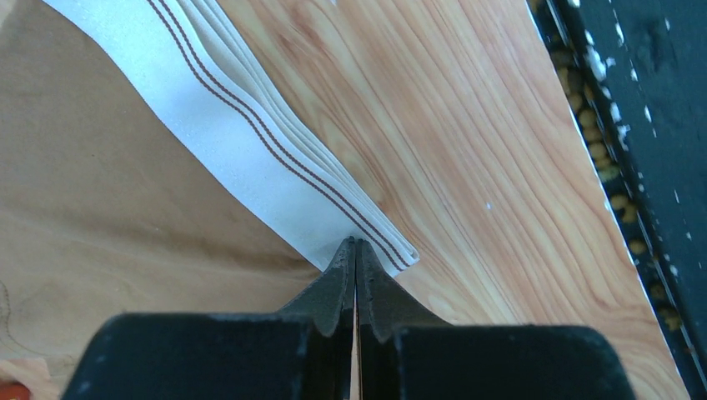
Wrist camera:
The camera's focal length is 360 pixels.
* **Distance (the spot at pixel (83, 21), the spot at pixel (463, 79)) (cm):** 12.8
* **the spot at pixel (463, 79) distance from lens (cm):** 11.7
* **depth reading for the spot at pixel (613, 167) (cm):** 13.0
* **the spot at pixel (632, 30) distance from lens (cm):** 10.4
